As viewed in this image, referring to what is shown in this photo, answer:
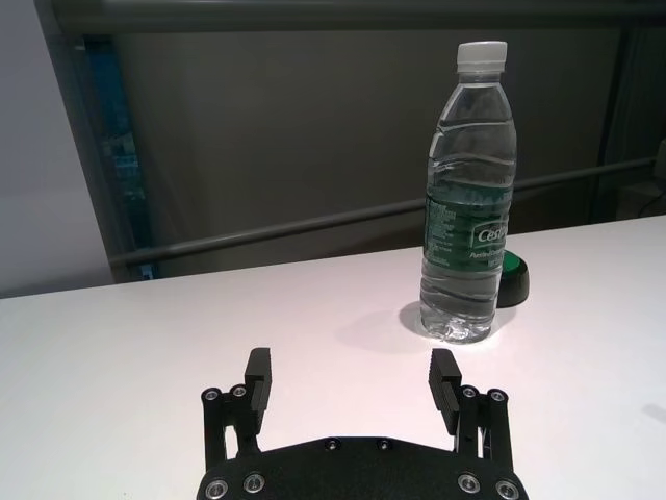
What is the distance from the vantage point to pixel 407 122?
957 mm

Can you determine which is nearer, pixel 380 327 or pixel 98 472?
pixel 98 472

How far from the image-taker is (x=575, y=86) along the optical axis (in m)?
1.146

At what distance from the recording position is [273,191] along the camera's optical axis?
2.987ft

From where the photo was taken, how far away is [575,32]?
107.7cm

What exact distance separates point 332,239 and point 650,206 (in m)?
0.797

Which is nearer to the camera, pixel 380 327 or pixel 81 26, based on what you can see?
pixel 380 327

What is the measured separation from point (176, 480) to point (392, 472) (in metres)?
0.189

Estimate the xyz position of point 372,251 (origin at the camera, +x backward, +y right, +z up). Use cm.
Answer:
(-106.3, 11.1, -0.6)

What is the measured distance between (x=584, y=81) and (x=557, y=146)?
185 millimetres

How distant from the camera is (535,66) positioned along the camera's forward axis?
1069 millimetres

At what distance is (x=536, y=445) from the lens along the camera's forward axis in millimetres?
242

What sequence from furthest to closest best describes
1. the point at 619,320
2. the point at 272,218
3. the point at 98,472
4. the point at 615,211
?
the point at 615,211 → the point at 272,218 → the point at 619,320 → the point at 98,472

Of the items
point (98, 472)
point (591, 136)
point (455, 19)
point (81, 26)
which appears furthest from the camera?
point (591, 136)

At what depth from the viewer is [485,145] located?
0.266 meters

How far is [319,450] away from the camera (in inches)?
4.10

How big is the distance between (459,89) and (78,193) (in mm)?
409

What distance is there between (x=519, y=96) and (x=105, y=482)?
1.198 m

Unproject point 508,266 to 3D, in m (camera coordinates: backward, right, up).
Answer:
(-0.386, 0.170, -0.016)

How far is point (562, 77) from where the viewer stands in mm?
1118

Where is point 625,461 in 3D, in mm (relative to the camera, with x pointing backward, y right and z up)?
(-229, 168, -121)

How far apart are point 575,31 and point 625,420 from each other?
1169 millimetres

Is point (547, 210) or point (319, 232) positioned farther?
point (547, 210)
